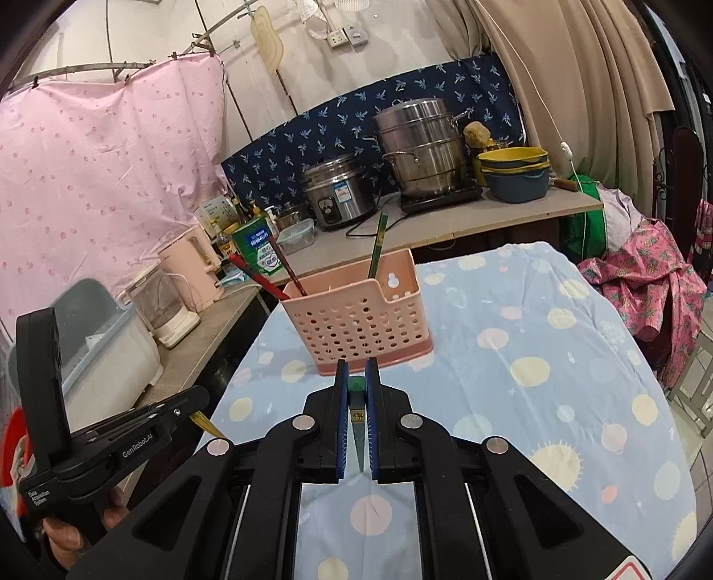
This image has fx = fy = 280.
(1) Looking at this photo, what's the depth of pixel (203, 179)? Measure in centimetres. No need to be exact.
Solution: Pixel (203, 179) sits about 108cm away.
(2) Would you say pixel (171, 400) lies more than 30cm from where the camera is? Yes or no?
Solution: No.
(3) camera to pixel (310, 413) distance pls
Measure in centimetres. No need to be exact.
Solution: That's 9cm.
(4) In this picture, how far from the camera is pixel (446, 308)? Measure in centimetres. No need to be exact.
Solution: Depth: 46cm.
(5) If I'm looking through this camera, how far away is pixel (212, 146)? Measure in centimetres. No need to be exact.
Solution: 108cm or so.
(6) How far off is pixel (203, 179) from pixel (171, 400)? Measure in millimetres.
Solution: Straight line: 1289mm.
